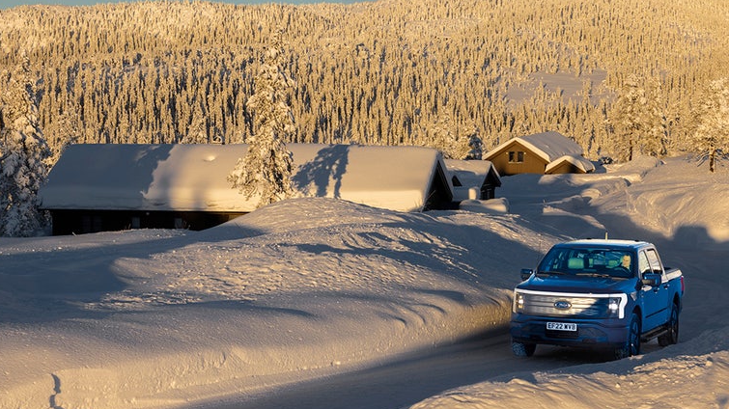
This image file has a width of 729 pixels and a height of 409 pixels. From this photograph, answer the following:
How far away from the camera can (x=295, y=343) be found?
14.0 m

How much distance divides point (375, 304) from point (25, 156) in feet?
145

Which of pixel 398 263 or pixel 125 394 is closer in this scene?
pixel 125 394

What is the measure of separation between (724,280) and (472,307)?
12340 millimetres

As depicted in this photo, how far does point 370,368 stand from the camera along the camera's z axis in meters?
13.6

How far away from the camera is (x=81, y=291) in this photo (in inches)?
678

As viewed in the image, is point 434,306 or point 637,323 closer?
point 637,323

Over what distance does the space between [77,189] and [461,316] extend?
110ft

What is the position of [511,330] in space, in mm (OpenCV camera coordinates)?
(2336, 2005, 14249)

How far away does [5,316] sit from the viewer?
1330 centimetres

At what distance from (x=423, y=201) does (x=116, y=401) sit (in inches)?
1347

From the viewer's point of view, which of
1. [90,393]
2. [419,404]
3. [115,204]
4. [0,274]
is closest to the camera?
[419,404]

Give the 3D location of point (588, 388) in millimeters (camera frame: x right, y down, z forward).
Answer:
(2423, 1989, 9701)

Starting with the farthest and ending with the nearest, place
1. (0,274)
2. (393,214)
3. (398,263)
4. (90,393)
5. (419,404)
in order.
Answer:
(393,214), (398,263), (0,274), (90,393), (419,404)

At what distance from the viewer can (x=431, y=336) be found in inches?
637

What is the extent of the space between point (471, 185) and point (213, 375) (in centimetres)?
5682

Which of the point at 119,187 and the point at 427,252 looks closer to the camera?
the point at 427,252

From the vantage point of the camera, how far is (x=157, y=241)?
27.3m

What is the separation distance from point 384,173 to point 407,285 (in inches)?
1102

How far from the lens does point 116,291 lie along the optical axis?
55.7ft

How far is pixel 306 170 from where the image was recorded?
48988mm

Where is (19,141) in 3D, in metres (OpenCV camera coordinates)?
(-21.26, -3.90, 54.82)

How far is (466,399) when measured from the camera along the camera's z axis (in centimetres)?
901
